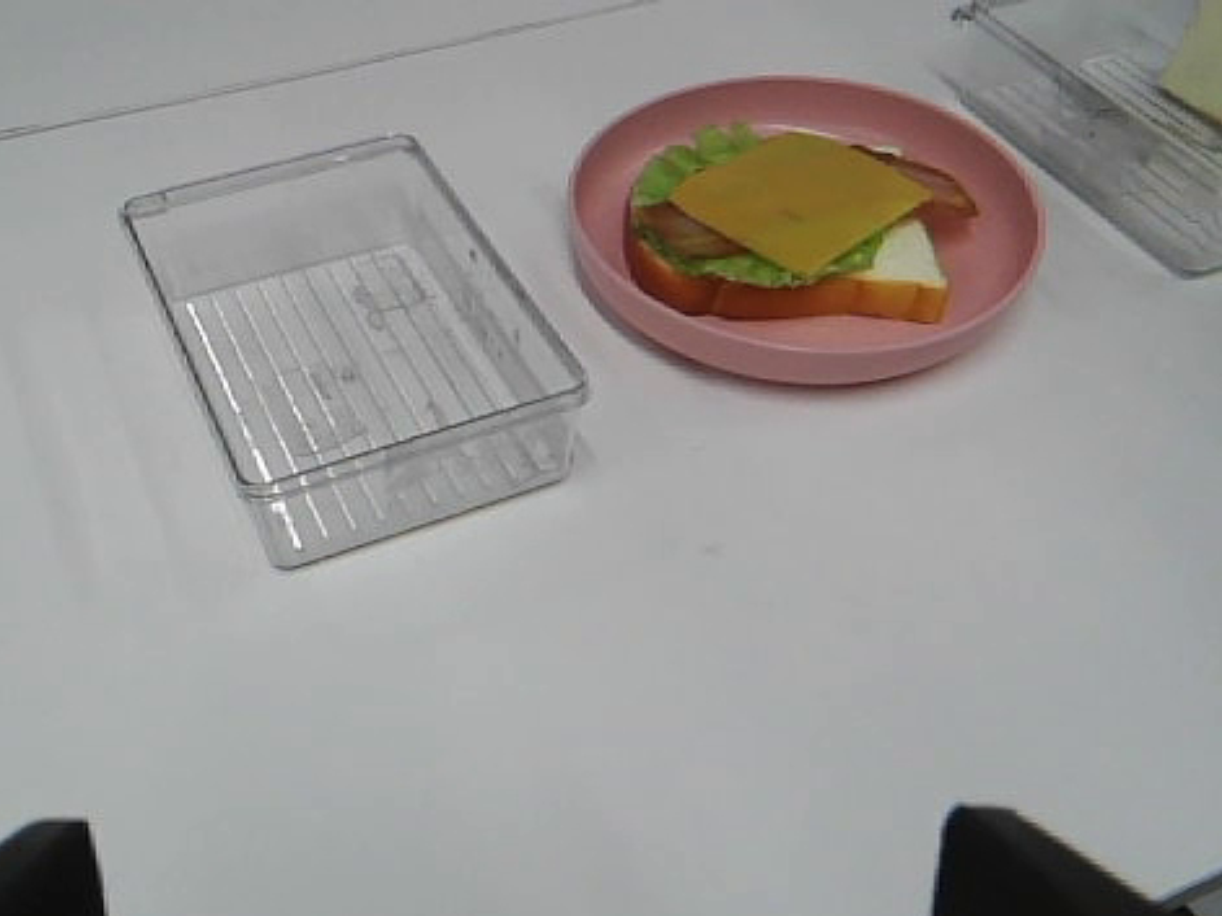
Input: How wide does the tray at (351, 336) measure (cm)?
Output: 13.7 cm.
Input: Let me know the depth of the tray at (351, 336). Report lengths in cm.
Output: 56.0 cm.
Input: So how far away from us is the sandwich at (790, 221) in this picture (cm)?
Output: 55.7 cm.
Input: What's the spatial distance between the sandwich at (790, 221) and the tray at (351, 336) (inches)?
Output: 7.7 in.
